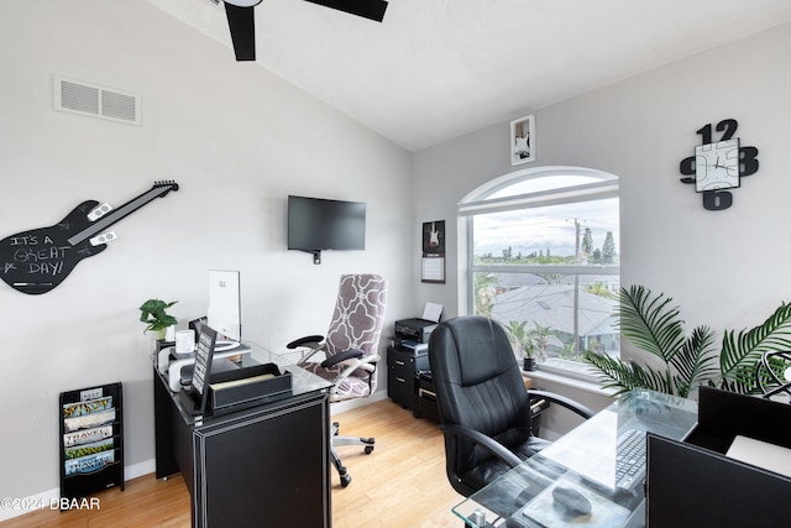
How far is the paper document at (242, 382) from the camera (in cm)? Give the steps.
Edges: (210, 388), (275, 375)
Actual span ≈ 27.8 cm
Span in pixels = √((275 - 210)² + (388 - 375)²) = 66 px
Focal length ≈ 360 px
Depth = focal length · actual span / span in pixels = 360 · 27.8 / 66 = 151.6 cm
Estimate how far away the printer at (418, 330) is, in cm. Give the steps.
Edges: (394, 322), (434, 329)
Actual span ≈ 38.6 cm
Span in pixels = √((434 - 394)² + (329 - 322)²) = 41 px
Depth = focal length · actual span / span in pixels = 360 · 38.6 / 41 = 338.9 cm
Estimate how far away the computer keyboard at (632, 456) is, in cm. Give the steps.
Edges: (632, 428), (629, 490)
Actual span ≈ 22.1 cm
Span in pixels = √((632 - 629)² + (490 - 428)²) = 62 px
Depth = focal length · actual span / span in pixels = 360 · 22.1 / 62 = 128.3 cm
